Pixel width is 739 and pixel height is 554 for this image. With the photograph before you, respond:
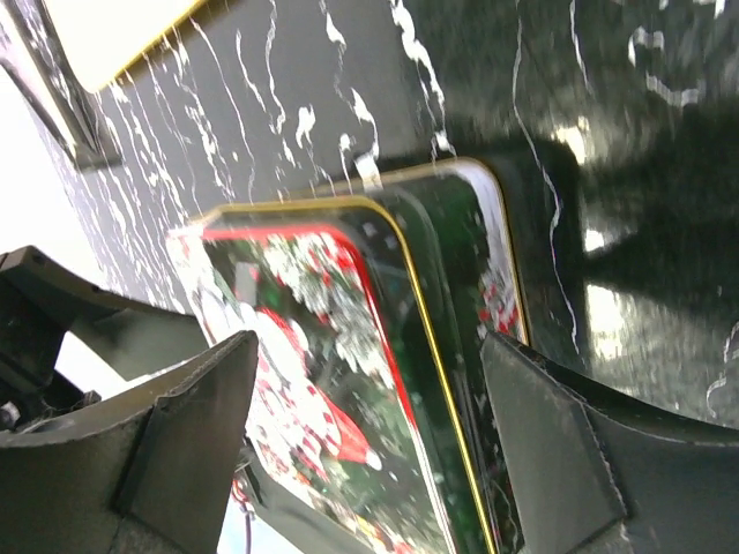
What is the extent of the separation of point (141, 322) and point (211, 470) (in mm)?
184

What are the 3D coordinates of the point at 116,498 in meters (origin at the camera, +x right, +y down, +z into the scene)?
(-0.039, 0.033, 0.067)

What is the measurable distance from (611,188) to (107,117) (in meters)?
0.462

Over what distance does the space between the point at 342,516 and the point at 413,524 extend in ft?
0.208

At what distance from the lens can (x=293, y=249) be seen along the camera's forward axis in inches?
5.77

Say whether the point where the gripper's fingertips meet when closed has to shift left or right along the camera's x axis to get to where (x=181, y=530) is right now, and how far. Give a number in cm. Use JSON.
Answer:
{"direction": "left", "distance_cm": 3.7}

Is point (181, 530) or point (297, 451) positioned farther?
point (297, 451)

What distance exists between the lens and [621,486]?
2.58 inches

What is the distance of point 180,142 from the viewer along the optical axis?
0.340 metres

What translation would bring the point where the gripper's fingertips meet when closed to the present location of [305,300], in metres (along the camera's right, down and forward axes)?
(-0.022, -0.013, 0.005)

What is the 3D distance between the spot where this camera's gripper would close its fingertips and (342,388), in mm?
25

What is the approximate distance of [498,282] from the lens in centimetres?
15.5

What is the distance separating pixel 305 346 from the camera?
0.554ft

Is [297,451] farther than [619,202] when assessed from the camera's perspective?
Yes

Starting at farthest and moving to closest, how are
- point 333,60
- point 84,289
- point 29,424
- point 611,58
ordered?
point 84,289, point 29,424, point 333,60, point 611,58

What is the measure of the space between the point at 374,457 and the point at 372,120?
5.46 inches

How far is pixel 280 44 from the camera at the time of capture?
219mm

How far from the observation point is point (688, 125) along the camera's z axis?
118mm

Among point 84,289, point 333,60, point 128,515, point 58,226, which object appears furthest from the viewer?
point 58,226

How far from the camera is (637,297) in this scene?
14.4 cm

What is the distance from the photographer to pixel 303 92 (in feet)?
0.724

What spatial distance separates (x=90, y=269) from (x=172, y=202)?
0.470 m

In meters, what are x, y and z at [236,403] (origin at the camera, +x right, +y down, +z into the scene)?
(-0.038, 0.034, 0.125)

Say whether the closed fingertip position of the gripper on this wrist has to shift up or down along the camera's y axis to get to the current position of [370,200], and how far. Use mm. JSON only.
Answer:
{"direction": "up", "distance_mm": 44}

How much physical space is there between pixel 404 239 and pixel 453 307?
2.8 centimetres

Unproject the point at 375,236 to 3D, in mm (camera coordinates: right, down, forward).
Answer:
(0, -13, 125)

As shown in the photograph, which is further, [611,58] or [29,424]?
[29,424]
